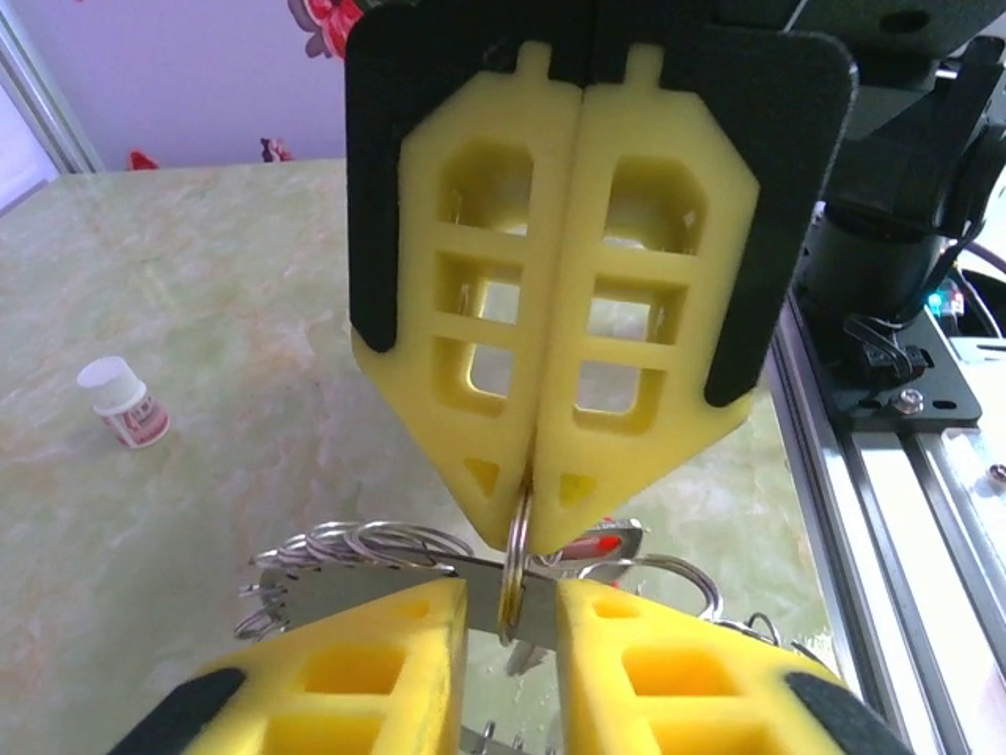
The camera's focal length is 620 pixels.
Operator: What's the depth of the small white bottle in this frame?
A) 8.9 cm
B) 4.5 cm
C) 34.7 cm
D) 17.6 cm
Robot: C
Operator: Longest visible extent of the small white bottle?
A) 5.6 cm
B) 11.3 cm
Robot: A
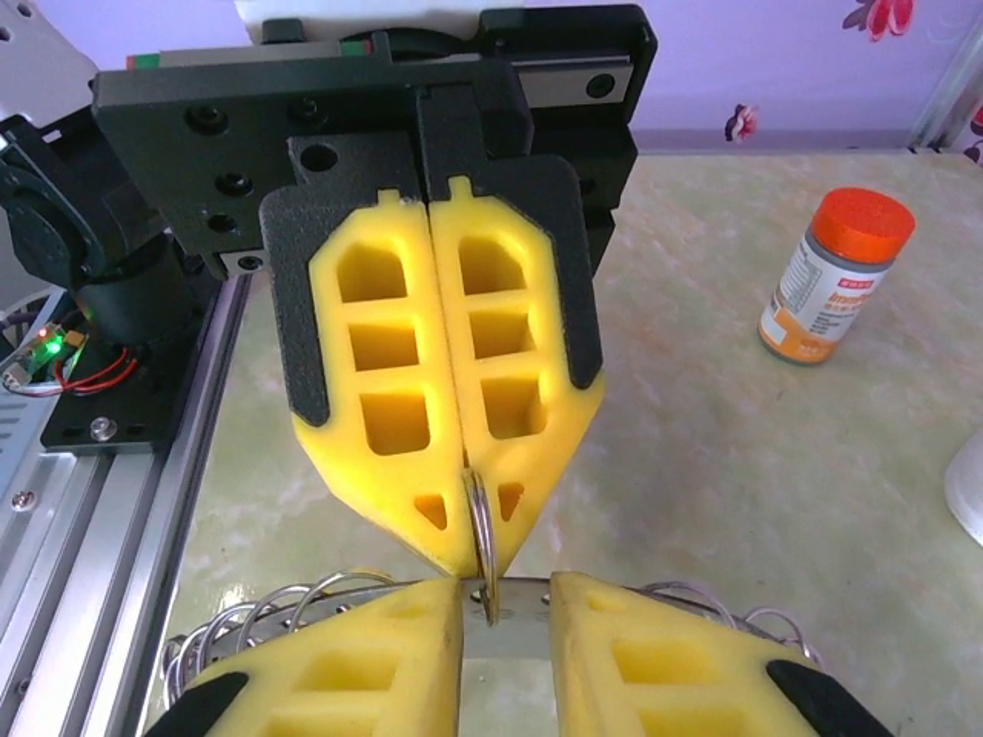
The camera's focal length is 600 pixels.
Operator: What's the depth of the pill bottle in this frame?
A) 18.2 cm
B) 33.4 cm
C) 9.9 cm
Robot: B
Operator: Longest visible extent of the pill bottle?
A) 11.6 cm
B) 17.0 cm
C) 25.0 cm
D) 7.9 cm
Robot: A
